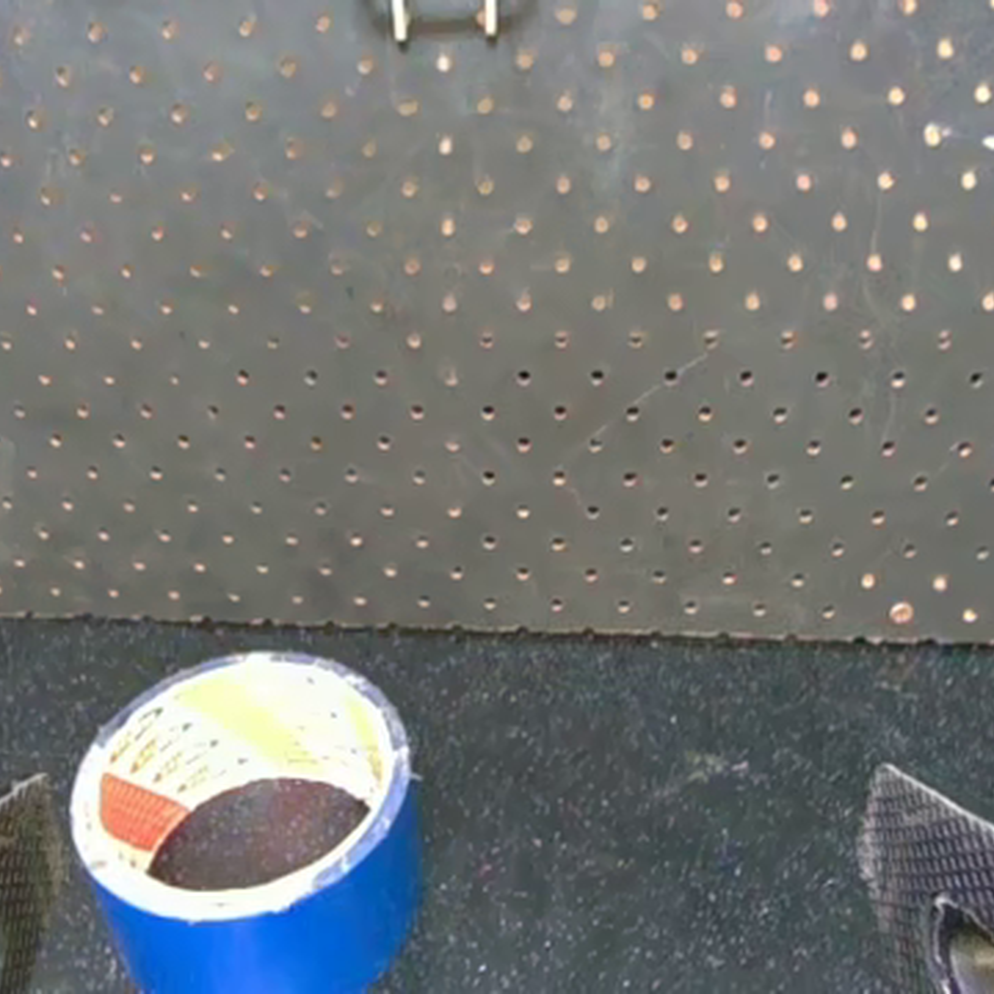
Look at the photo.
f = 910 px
the blue tape roll offset from the jaw tips along pointing direction = 7 cm
the pegboard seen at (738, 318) from gripper fingertips = 24 cm
Fingers up or down in cam image for the blue tape roll = Down
side shift to align with the blue tape roll = Left: 4 cm
